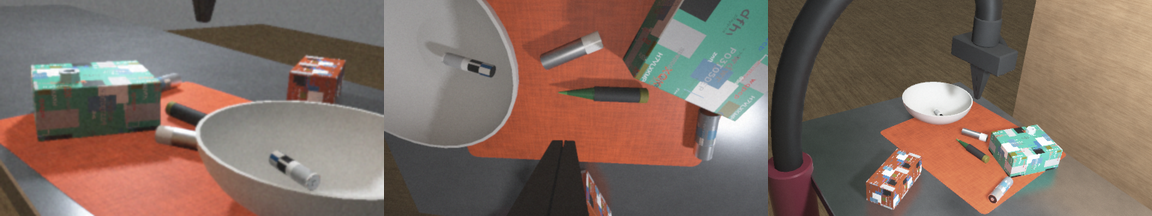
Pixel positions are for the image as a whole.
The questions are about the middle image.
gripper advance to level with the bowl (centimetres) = 11.9
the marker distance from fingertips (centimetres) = 11.5
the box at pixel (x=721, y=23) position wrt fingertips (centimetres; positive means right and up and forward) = [10.4, 5.0, 6.7]
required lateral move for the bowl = left
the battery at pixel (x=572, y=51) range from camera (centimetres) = 16.8
